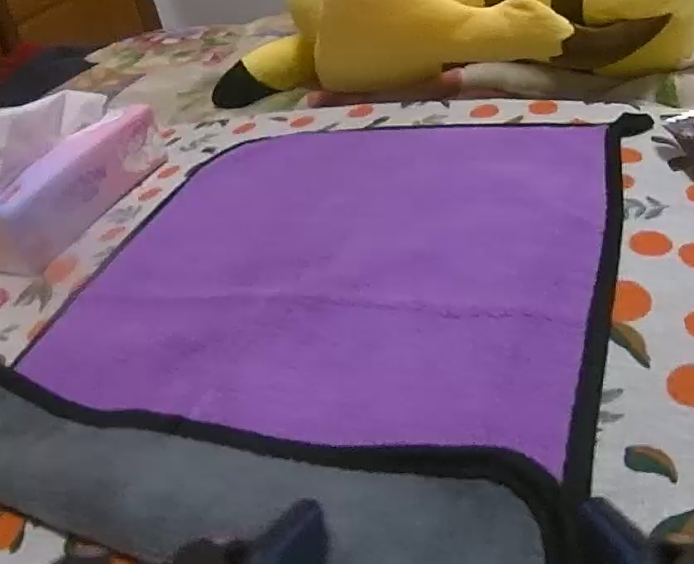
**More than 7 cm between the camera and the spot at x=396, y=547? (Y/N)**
Y.

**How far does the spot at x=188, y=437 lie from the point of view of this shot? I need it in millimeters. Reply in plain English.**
Seen from the camera, the spot at x=188, y=437 lies at a depth of 222 mm.

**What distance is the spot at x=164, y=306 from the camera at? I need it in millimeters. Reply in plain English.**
The distance between the lens and the spot at x=164, y=306 is 310 mm.

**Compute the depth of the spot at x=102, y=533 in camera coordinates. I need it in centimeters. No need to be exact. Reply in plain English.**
Seen from the camera, the spot at x=102, y=533 lies at a depth of 19 cm.

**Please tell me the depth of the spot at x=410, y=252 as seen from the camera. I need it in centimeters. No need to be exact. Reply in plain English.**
The distance between the lens and the spot at x=410, y=252 is 29 cm.

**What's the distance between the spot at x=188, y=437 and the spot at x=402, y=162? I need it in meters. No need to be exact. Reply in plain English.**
The estimated distance from the spot at x=402, y=162 to the spot at x=188, y=437 is 0.22 m.

